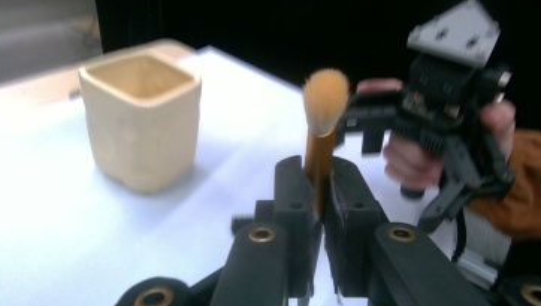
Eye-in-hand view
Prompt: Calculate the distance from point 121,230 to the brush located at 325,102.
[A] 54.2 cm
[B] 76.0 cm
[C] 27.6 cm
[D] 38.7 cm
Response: C

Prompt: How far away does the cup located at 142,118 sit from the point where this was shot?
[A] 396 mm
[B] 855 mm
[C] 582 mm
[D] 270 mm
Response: D

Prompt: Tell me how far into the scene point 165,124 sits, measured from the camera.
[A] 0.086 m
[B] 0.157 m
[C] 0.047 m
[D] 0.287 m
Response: D

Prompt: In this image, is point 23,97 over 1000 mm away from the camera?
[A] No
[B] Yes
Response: A

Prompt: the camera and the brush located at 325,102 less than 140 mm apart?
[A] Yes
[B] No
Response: A

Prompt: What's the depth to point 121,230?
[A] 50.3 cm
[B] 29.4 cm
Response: B

